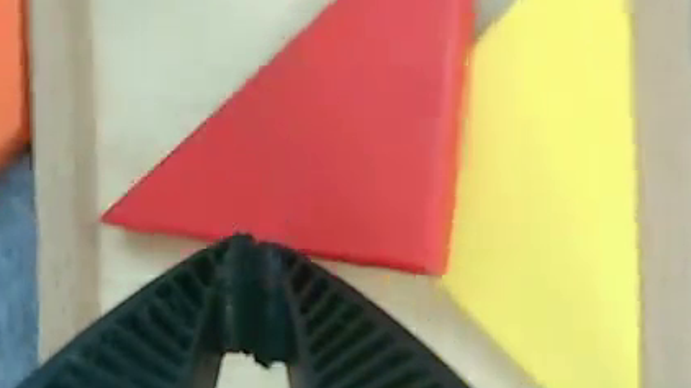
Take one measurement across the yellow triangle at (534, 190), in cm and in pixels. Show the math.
Physical size ~ 2.9 cm
Edge pixels: (458, 191), (638, 189)
Size in the image = sqrt((638 - 458)**2 + (191 - 189)**2) = 180 px
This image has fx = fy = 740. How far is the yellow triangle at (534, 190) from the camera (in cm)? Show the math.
Depth = focal length * physical size / size in the image = 740 * 2.9 / 180 = 11.9 cm
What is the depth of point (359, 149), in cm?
13.0
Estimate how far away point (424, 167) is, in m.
0.126
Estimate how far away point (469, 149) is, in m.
0.131
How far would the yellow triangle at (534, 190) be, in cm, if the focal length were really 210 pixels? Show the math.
Depth = focal length * physical size / size in the image = 210 * 2.9 / 180 = 3.4 cm
